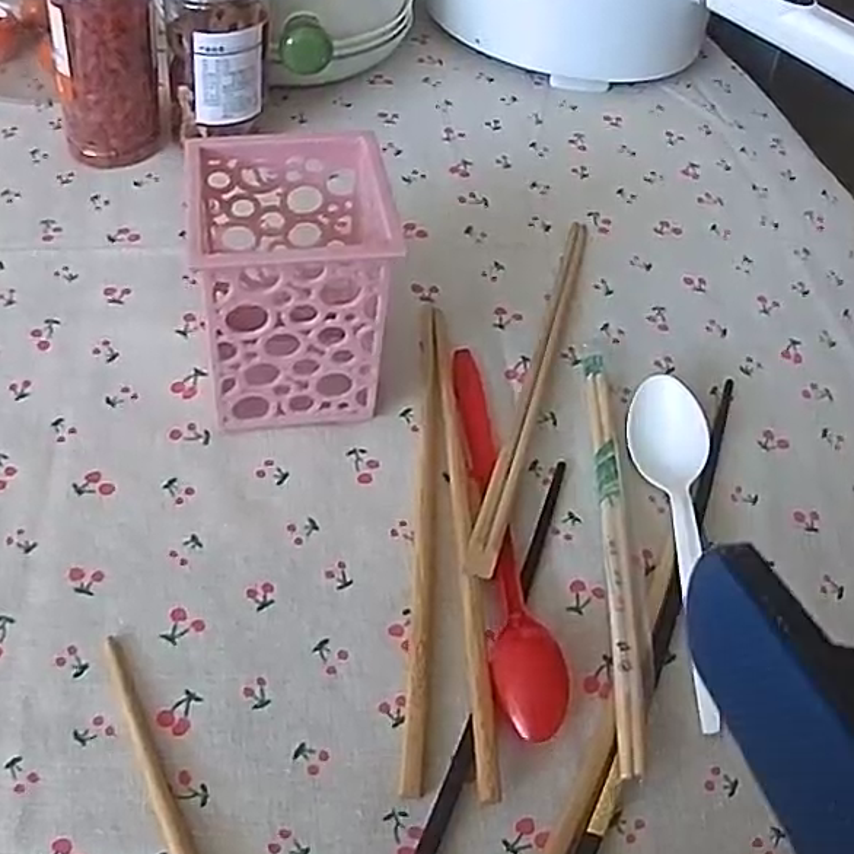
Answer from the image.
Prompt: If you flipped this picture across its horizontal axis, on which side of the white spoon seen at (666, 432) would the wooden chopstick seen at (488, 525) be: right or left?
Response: left

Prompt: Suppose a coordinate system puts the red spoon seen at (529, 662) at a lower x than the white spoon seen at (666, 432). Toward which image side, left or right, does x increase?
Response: right

